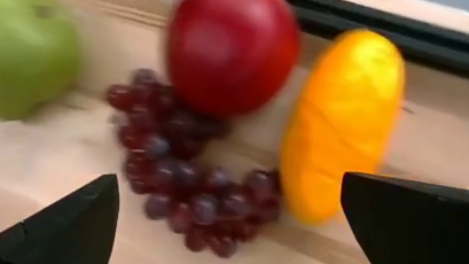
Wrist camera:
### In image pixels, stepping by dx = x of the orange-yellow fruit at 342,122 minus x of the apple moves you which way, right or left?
right

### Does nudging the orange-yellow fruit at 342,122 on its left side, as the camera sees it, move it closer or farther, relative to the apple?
farther

